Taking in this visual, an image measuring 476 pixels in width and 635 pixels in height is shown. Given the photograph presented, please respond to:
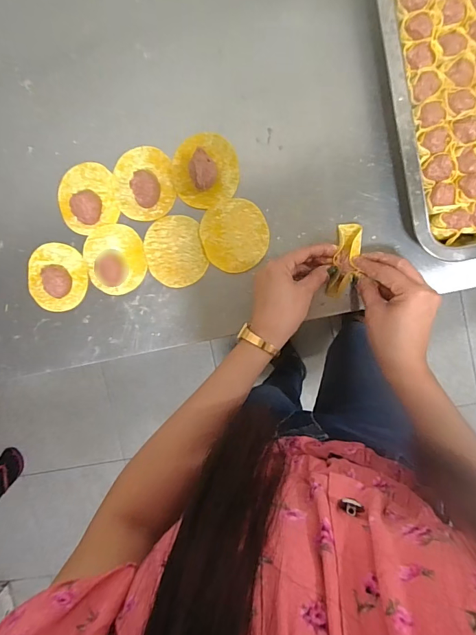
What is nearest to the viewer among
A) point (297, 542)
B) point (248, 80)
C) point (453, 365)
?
point (297, 542)

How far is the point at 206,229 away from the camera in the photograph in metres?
0.47

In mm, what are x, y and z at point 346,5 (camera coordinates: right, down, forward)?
(119, -342, 428)

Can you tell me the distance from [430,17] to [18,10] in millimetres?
471

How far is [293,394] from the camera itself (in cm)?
89.8

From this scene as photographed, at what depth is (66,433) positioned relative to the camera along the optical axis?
4.559 feet

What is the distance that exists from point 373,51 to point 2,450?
1566 millimetres

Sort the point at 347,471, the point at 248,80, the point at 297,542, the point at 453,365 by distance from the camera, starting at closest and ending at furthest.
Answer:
the point at 297,542, the point at 347,471, the point at 248,80, the point at 453,365

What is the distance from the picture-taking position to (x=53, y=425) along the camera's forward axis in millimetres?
1375

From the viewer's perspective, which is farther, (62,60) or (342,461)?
(62,60)

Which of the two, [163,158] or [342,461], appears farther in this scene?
[163,158]

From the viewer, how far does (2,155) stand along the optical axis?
48.7cm

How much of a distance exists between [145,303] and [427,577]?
15.13 inches

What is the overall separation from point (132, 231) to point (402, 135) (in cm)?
31.4

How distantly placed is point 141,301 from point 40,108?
26.6cm

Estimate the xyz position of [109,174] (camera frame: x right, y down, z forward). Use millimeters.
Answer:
(-157, -175, 471)

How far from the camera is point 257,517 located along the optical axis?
8.94 inches

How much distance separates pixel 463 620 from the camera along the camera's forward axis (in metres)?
0.18

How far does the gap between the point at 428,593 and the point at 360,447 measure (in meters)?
0.21

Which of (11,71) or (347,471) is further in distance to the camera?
(11,71)

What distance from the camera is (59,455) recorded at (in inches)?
55.55

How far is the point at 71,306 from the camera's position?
49.3cm

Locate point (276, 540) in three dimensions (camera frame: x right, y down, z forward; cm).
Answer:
(2.1, 12.1, 21.3)
